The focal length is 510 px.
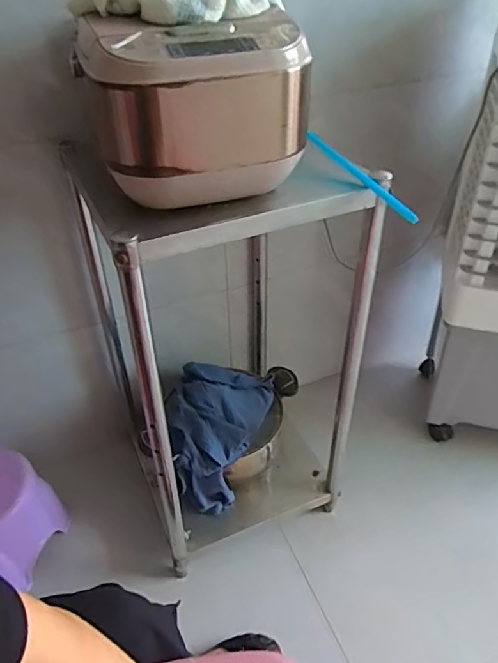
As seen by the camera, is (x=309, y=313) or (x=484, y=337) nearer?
(x=484, y=337)

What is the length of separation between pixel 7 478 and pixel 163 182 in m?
0.80

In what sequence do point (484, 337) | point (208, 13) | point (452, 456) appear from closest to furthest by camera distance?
1. point (208, 13)
2. point (484, 337)
3. point (452, 456)

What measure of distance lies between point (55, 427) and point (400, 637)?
0.89 m

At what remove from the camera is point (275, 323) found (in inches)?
57.48

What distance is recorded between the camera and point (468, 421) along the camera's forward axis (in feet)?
4.33

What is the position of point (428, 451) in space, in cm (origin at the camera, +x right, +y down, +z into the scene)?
(46.1, 30.9, 135.2)

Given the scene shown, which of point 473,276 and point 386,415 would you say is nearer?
point 473,276

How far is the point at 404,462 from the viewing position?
132.8 centimetres

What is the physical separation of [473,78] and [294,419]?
0.93 metres

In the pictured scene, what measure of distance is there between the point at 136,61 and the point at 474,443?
1.24 metres

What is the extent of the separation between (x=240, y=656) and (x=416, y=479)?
2.836ft

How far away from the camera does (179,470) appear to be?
3.379ft

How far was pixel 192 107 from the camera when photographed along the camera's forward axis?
54.4 cm

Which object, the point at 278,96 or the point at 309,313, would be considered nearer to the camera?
the point at 278,96

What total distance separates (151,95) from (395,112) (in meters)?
0.77

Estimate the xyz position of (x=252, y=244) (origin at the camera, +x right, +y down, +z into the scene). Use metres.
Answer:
(0.005, -0.197, 1.147)

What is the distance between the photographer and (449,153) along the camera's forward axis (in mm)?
1233

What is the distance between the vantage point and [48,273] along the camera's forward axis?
3.482 ft

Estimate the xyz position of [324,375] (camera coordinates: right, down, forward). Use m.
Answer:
(0.222, 0.129, 1.550)

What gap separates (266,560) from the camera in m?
1.10

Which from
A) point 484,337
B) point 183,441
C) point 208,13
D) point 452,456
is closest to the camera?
point 208,13

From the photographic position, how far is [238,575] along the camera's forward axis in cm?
109.3
